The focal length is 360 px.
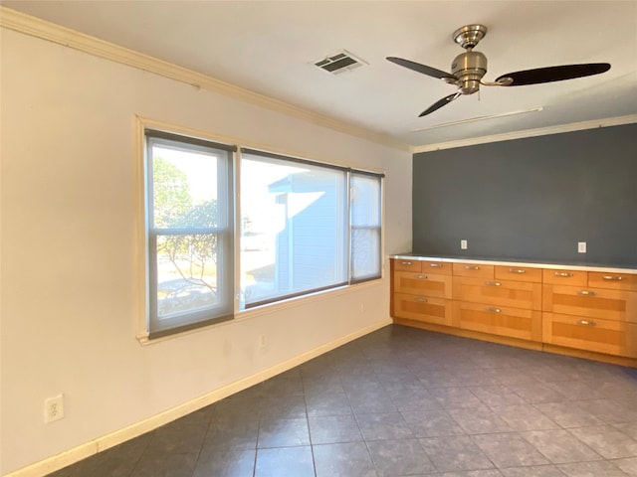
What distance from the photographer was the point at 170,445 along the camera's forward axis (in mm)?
2154

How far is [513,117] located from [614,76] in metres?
1.02

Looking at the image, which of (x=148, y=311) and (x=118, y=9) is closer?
(x=118, y=9)

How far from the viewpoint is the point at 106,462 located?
2002 millimetres

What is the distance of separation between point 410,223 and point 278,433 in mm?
3523

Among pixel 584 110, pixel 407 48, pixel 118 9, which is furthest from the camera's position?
pixel 584 110

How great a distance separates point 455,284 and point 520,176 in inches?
59.2

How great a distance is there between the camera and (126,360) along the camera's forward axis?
222 centimetres

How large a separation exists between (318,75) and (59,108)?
159cm

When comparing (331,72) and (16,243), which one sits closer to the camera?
(16,243)

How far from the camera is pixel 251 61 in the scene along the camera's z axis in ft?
7.64

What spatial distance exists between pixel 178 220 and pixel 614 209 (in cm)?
422

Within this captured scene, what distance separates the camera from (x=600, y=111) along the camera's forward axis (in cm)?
342

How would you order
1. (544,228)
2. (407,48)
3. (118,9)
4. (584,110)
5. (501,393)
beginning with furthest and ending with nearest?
(544,228) → (584,110) → (501,393) → (407,48) → (118,9)

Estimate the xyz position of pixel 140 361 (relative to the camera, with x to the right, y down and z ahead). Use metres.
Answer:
(-1.14, 0.79, 2.29)

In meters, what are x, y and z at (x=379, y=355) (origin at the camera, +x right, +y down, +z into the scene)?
(0.62, 1.18, 3.60)

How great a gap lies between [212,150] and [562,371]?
140 inches

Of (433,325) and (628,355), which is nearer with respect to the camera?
(628,355)

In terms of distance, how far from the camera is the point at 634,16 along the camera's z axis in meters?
1.84

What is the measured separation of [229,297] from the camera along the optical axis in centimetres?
277

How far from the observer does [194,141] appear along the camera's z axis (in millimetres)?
2529

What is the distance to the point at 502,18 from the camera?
1861 mm

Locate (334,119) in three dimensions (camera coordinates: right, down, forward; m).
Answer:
(0.17, -1.21, 3.63)
